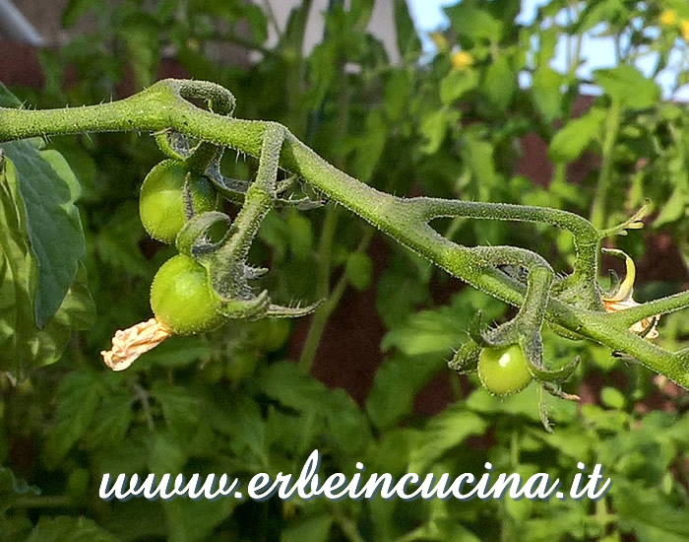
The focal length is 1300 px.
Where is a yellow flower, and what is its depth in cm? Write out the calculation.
Position in the image: (628, 301)
Opposite edges: (609, 249), (647, 338)
Apparent span = √((647 − 609)² + (338 − 249)²) = 97 px
True span ≈ 1.3 cm
Distance from the camera = focal length × true span / apparent span = 1300 × 1.3 / 97 = 17.4 cm
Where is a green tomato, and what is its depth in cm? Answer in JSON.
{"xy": [171, 199], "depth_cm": 16.8}
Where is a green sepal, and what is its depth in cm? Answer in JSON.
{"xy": [201, 235], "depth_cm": 15.7}
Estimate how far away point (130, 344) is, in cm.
17.1
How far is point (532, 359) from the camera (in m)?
0.155
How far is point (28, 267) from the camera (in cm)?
19.7
